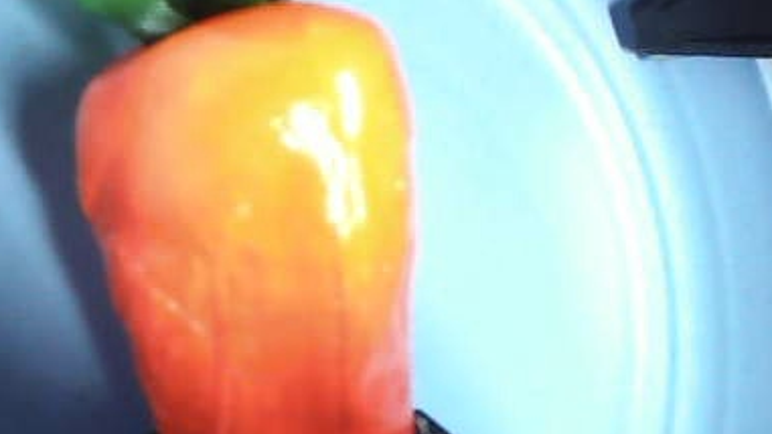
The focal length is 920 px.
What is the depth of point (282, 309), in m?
0.095
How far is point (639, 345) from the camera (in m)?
0.192
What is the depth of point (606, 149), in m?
0.188
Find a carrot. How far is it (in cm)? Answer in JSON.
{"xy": [256, 276], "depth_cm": 9.3}
